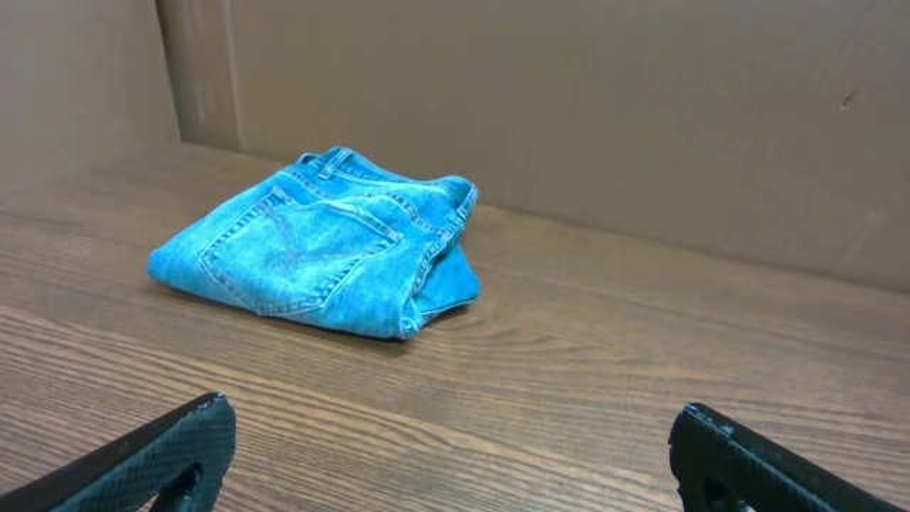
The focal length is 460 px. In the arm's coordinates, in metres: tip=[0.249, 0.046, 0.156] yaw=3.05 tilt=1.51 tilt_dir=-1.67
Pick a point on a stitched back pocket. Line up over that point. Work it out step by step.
Stitched back pocket: at (292, 248)
Spot straight below the gripper: below the image
Gap right in the image ≈ -0.122 m
Gap up in the image ≈ 0.274 m
Image right, in the arm's axes = (cos(yaw), sin(yaw)) = (cos(3.05), sin(3.05)) = (-0.996, 0.091)
Image up, in the arm's axes = (-sin(yaw), cos(yaw)) = (-0.091, -0.996)
Move = gap right × image right + gap up × image up = -0.122 × (-0.996, 0.091) + 0.274 × (-0.091, -0.996) = (0.097, -0.284) m
New position = tip + move = (0.249, 0.046) + (0.097, -0.284) = (0.346, -0.238) m
Length of the move = √(0.097² + (-0.284)²) = 0.300 m
Lined up already (within 0.02 m)? 0.300 ≥ 0.02, so no
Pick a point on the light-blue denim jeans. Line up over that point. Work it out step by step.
Light-blue denim jeans: at (327, 249)
Spot straight below the gripper: below the image
Gap right in the image ≈ -0.093 m
Gap up in the image ≈ 0.283 m
Image right, in the arm's axes = (cos(yaw), sin(yaw)) = (cos(3.05), sin(3.05)) = (-0.996, 0.091)
Image up, in the arm's axes = (-sin(yaw), cos(yaw)) = (-0.091, -0.996)
Move = gap right × image right + gap up × image up = -0.093 × (-0.996, 0.091) + 0.283 × (-0.091, -0.996) = (0.067, -0.290) m
New position = tip + move = (0.249, 0.046) + (0.067, -0.290) = (0.316, -0.244) m
Length of the move = √(0.067² + (-0.290)²) = 0.298 m
Lined up already (within 0.02 m)? 0.298 ≥ 0.02, so no
